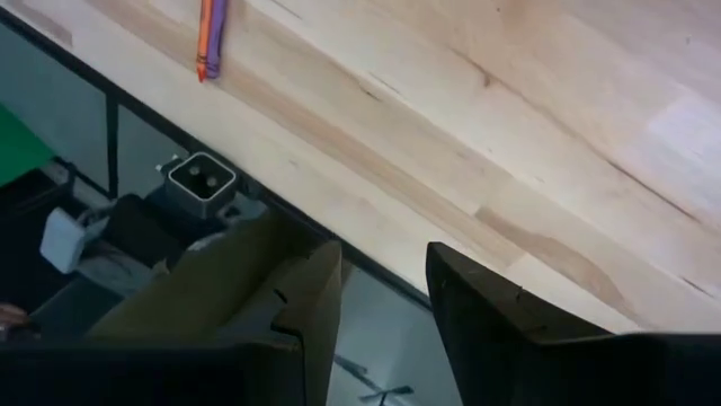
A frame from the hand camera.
Q1. Would moving the gripper to the right take it toward the orange crayon at (201,63)?
[a] No [b] Yes
A1. [a]

Q2. The gripper should line up with the purple stick at (214,27); which way should it move sideways?
[a] right [b] left
A2. [b]

